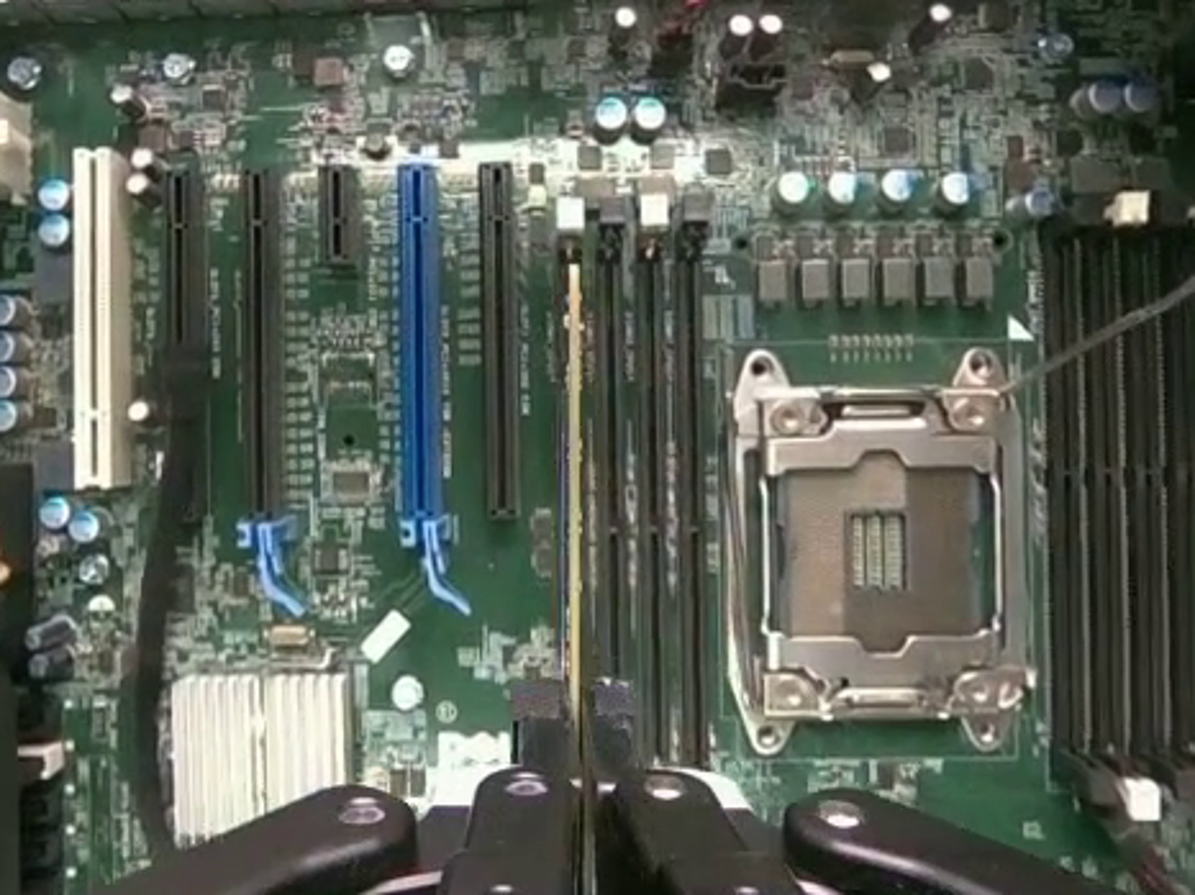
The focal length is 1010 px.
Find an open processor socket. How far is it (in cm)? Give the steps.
Pixel: (875, 550)
Endpoints: (875, 389), (879, 720)
Span in pixels = sqrt((879 - 875)**2 + (720 - 389)**2) = 331 px
True span ~ 8.4 cm
Distance from the camera = focal length * true span / span in pixels = 1010 * 8.4 / 331 = 25.6 cm
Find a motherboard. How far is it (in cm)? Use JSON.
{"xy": [360, 421], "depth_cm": 26.7}
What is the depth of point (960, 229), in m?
0.26
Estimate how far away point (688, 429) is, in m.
0.26
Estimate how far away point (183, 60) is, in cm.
26.8
